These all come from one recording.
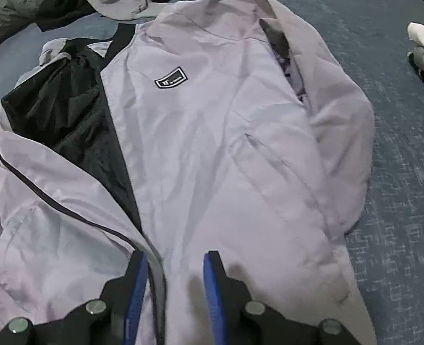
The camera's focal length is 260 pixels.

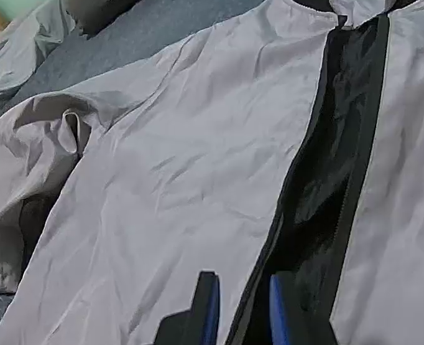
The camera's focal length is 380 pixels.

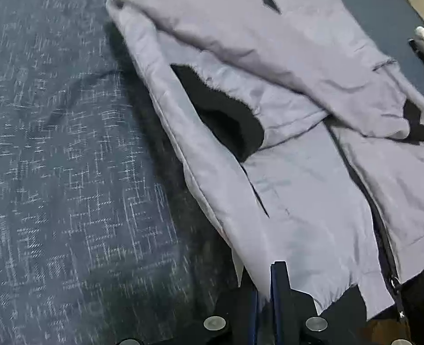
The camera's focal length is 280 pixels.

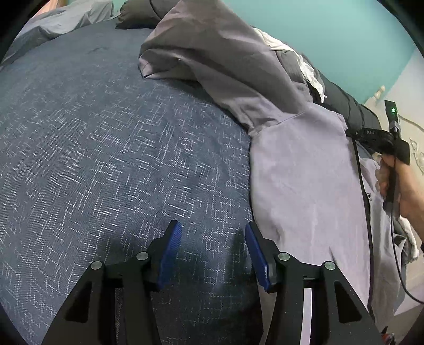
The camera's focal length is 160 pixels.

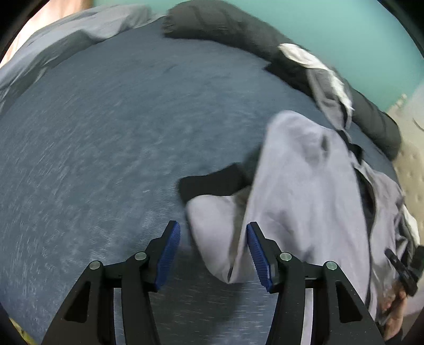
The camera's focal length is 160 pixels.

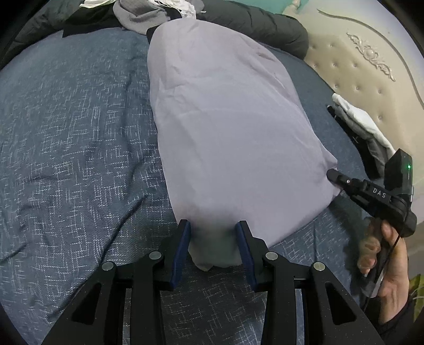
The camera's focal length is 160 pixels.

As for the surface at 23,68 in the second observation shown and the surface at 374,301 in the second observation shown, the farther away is the surface at 23,68 in the second observation shown.
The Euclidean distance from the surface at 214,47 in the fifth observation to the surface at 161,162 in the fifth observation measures 61.5 centimeters.
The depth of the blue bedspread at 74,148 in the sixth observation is 12.0 centimeters.
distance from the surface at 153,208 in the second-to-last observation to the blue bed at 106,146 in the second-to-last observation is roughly 12.0 centimeters
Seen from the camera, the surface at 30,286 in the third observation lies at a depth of 15.3 centimeters.
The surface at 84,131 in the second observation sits 37.9 centimeters from the camera.
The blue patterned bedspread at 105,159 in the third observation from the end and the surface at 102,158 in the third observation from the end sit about 0.3 centimeters from each other.
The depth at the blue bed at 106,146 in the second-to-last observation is 20.4 centimeters.
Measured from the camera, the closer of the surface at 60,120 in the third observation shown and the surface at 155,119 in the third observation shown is the surface at 60,120 in the third observation shown.
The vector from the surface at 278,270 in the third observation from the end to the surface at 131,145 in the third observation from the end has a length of 13.1 centimeters.
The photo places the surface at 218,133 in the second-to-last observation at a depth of 28.2 centimeters.
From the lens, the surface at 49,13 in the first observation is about 56.5 centimeters away.
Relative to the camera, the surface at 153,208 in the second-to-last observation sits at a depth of 18.8 centimeters.
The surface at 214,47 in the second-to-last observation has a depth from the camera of 52.5 centimeters.
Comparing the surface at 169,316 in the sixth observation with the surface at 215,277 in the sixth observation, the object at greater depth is the surface at 215,277 in the sixth observation.
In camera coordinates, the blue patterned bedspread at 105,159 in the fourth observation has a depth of 10.3 centimeters.
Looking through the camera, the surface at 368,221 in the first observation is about 21.8 centimeters away.
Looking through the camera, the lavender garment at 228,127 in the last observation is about 14.1 centimeters away.
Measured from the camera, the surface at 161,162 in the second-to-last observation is 22.0 centimeters away.
